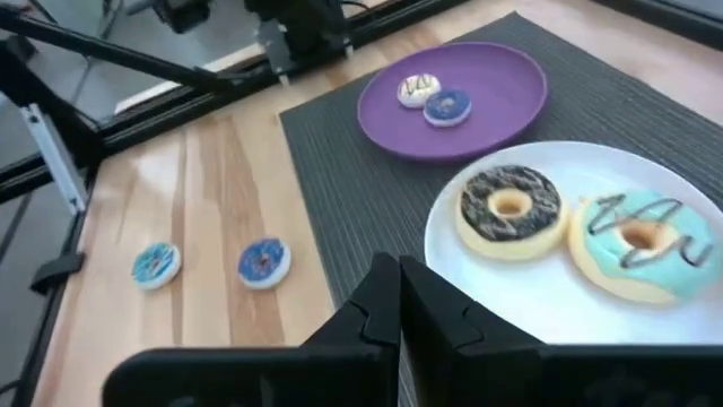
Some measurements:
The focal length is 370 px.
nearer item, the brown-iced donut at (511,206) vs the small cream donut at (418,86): the brown-iced donut
